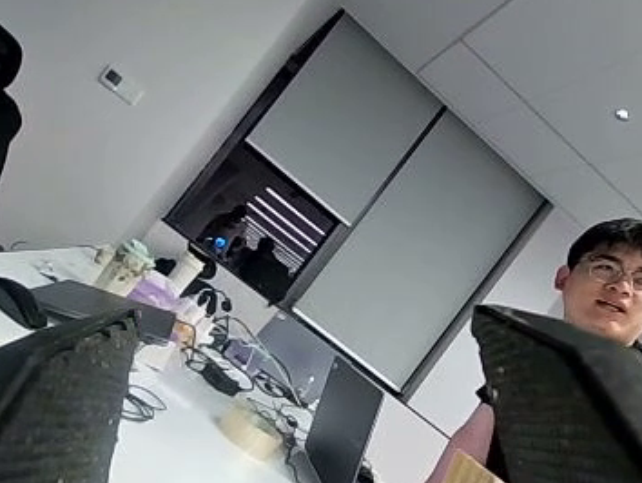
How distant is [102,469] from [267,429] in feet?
3.08

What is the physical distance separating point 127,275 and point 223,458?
51.5cm

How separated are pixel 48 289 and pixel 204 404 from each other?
0.35 m

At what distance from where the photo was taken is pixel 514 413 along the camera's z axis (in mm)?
85

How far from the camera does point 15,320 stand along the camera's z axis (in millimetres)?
712

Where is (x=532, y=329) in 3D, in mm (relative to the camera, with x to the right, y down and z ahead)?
(31, 13, 81)

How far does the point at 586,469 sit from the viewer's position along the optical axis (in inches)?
2.58

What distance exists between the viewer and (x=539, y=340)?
0.255 feet

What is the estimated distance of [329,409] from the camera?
3.895 ft

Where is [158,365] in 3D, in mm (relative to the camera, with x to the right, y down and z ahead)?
(-301, 231, 990)

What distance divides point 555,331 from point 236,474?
2.564 ft

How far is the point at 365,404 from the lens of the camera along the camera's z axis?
3.391 feet

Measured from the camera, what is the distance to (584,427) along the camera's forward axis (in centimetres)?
6.6

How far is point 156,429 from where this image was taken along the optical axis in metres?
0.72

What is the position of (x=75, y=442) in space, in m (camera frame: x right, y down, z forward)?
(-0.034, 0.028, 0.073)

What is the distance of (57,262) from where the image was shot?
119.7 cm
